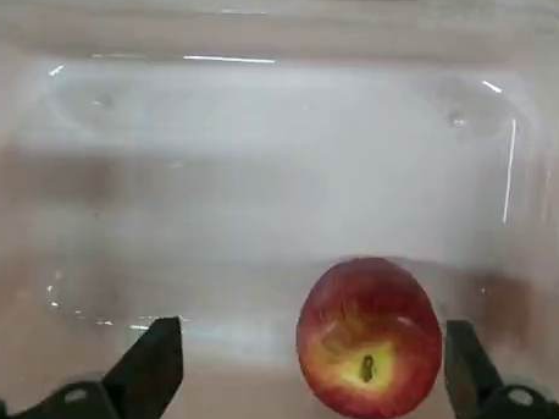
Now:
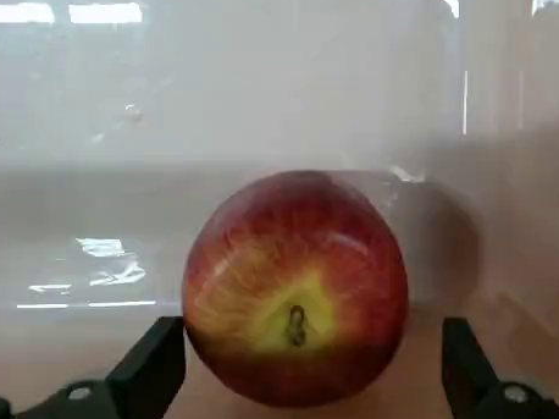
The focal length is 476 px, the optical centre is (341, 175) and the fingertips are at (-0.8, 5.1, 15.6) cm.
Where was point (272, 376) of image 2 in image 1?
[350, 399]
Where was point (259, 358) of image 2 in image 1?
[343, 387]
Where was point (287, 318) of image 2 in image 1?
[362, 362]
